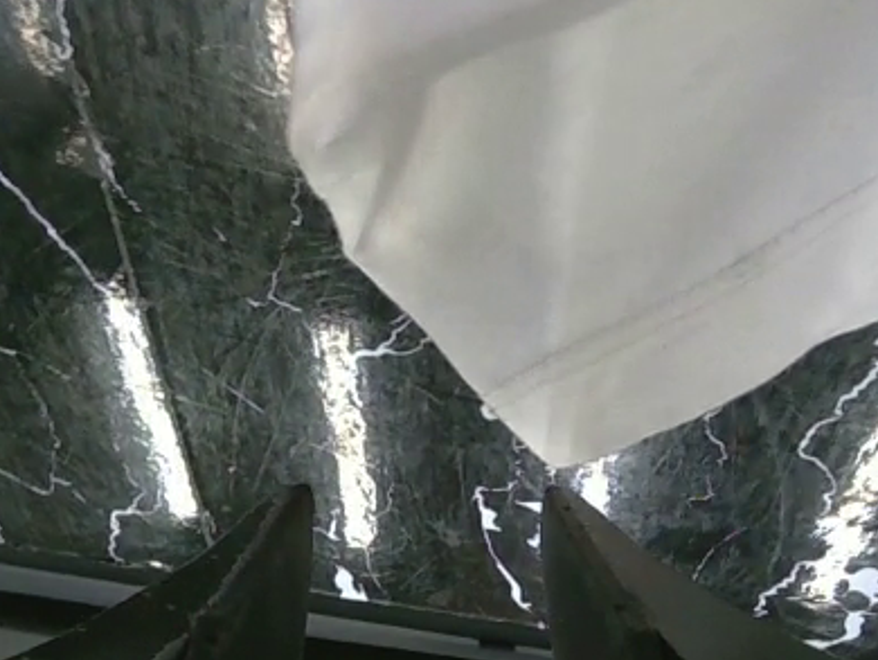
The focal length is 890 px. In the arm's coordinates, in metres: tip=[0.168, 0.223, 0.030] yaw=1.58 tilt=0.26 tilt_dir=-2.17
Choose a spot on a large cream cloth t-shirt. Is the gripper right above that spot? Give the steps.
Large cream cloth t-shirt: pixel (653, 116)
Where the gripper would land: (451, 416)
Gap right in the picture ~ 0.029 m
Gap up in the picture ~ 0.063 m
Picture right, in the arm's axes = (cos(yaw), sin(yaw)) = (cos(1.58), sin(1.58)) = (-0.009, 1.000)
Picture up, in the arm's axes = (-sin(yaw), cos(yaw)) = (-1.000, -0.009)
Move = gap right * picture right + gap up * picture up = 0.029 * (-0.009, 1.000) + 0.063 * (-1.000, -0.009) = (-0.063, 0.028) m
Goal = tip + move = (0.168, 0.223) + (-0.063, 0.028) = (0.105, 0.251) m
Length of the move = sqrt((-0.063)**2 + 0.028**2) = 0.069 m
Lined up (within 0.02 m)? 0.069 >= 0.02, so no
